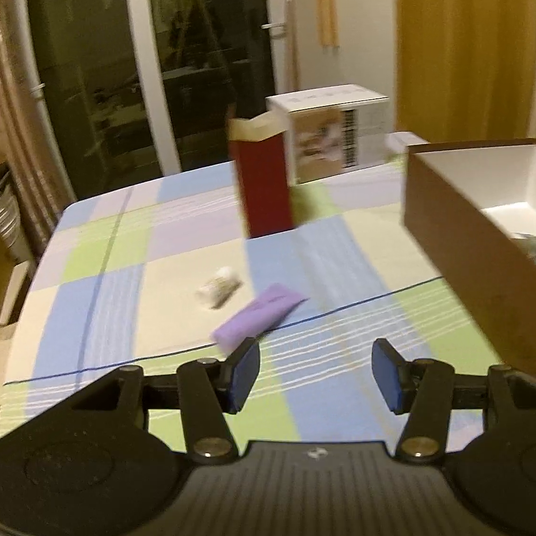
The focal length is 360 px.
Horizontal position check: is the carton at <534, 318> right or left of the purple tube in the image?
right
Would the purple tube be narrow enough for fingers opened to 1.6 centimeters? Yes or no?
No
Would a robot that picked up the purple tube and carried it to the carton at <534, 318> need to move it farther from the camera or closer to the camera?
closer
